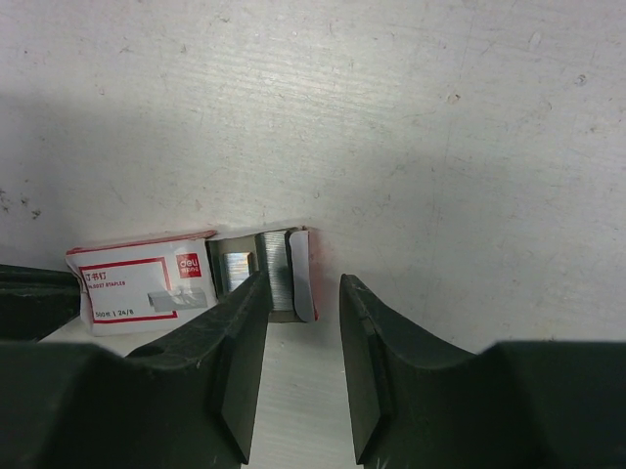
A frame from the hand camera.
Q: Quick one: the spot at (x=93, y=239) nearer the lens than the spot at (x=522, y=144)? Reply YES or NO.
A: NO.
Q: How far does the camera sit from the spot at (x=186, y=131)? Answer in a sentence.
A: The estimated depth of the spot at (x=186, y=131) from the camera is 157 millimetres.
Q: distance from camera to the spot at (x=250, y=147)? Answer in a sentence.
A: From the viewpoint of this photo, the spot at (x=250, y=147) is 154 millimetres away.
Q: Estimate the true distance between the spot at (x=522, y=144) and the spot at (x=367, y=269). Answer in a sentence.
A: Going straight from the spot at (x=522, y=144) to the spot at (x=367, y=269) covers 74 millimetres.
